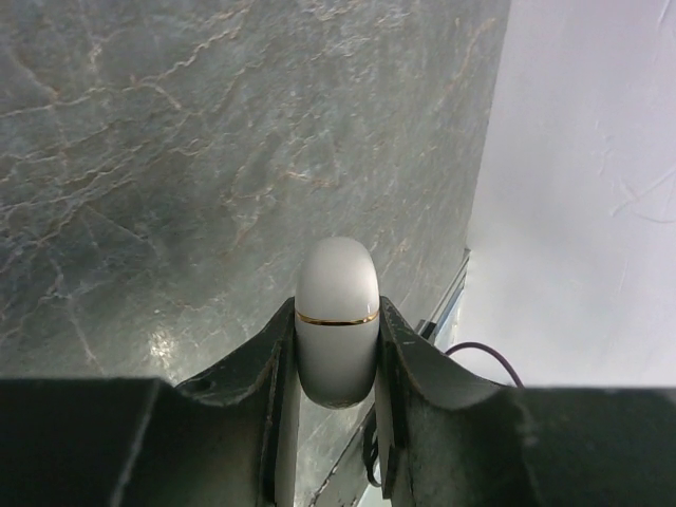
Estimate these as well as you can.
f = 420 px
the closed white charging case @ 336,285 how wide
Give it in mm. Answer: 22
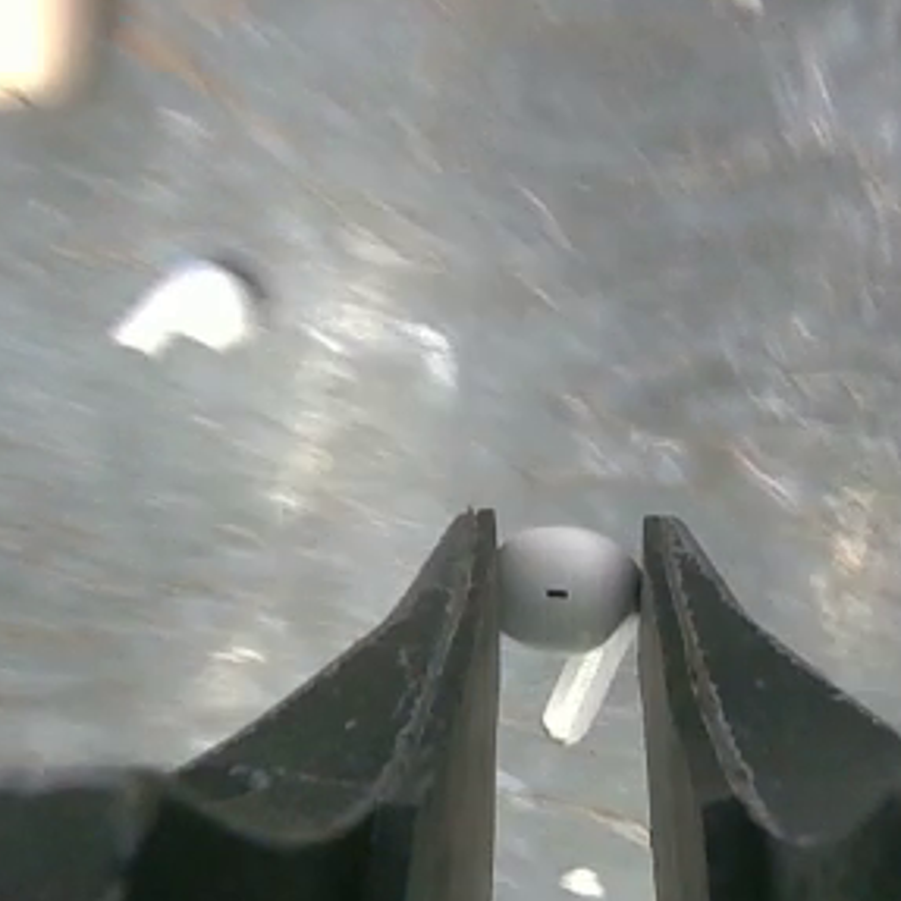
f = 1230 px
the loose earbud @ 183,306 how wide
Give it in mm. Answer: 19
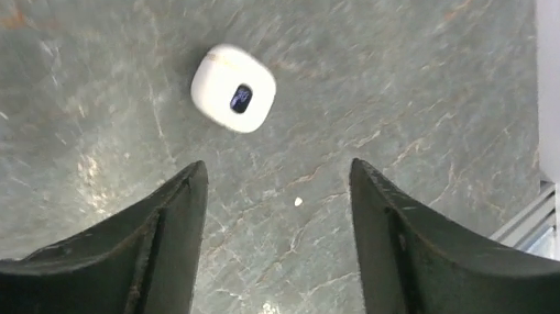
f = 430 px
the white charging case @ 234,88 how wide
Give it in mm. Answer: 52
